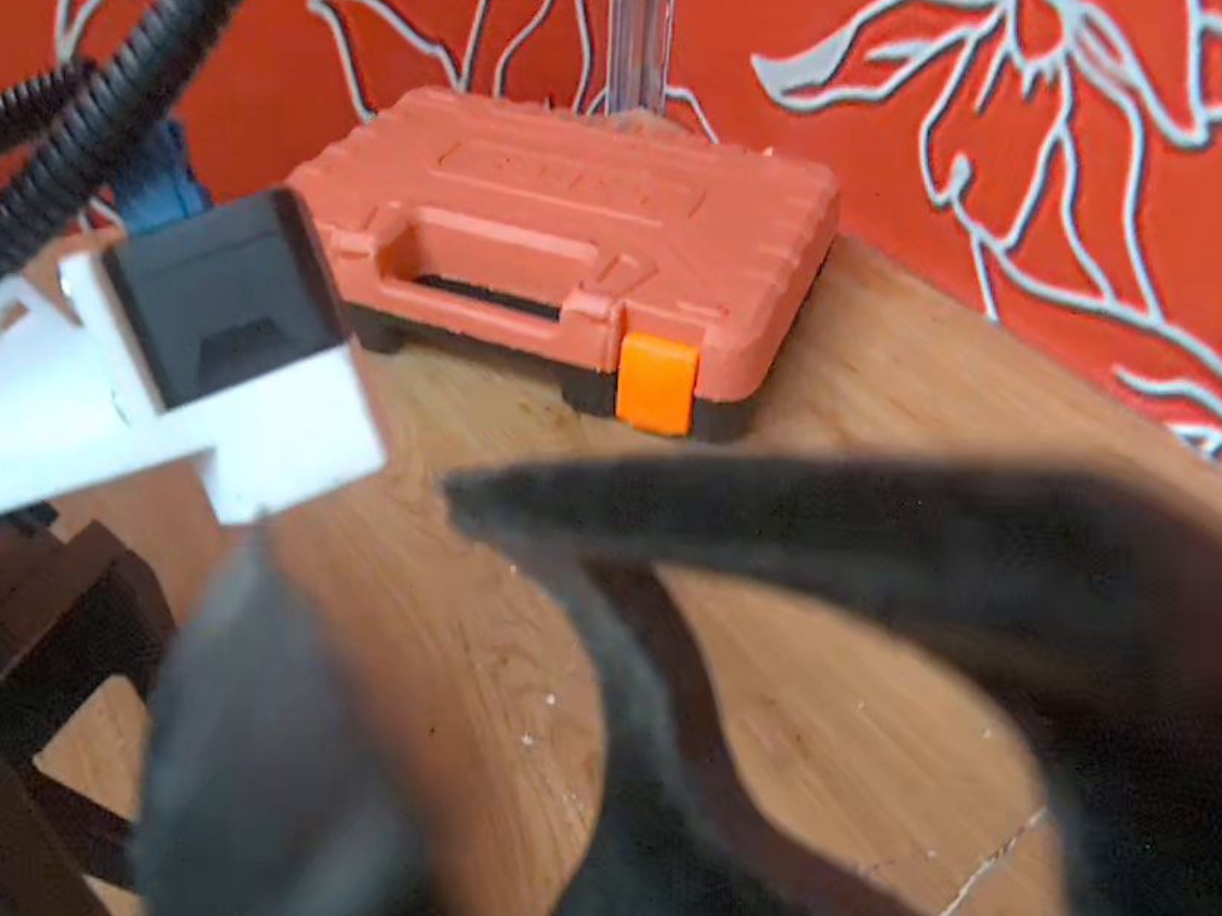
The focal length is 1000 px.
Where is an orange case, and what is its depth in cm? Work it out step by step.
Position in the image: (616, 253)
Opposite edges: (289, 181), (795, 313)
Size in pixels = sqrt((795 - 289)^2 + (313 - 181)^2) = 523 px
Actual size ≈ 26.6 cm
Distance = focal length * actual size / size in pixels = 1000 * 26.6 / 523 = 50.9 cm
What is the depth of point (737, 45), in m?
0.700
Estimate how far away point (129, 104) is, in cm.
13.9
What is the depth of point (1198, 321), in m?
0.484
